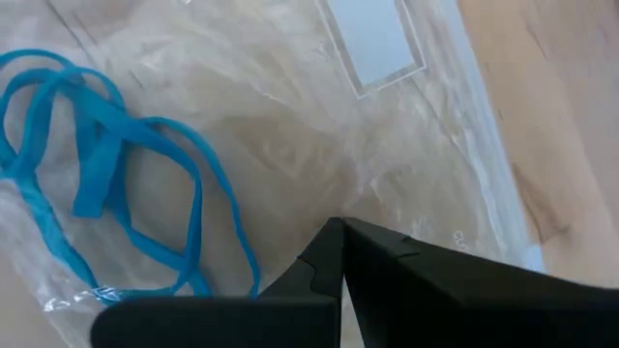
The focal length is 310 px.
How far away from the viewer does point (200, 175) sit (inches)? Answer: Its depth is about 3.6 inches.
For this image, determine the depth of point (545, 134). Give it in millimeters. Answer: 119 millimeters or so.
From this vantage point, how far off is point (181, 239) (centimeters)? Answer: 9.3 centimeters from the camera.
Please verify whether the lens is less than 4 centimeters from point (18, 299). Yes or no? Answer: no
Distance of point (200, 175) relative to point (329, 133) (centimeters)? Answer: Straight line: 4.1 centimeters.
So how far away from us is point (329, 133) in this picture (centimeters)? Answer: 9.8 centimeters or so.
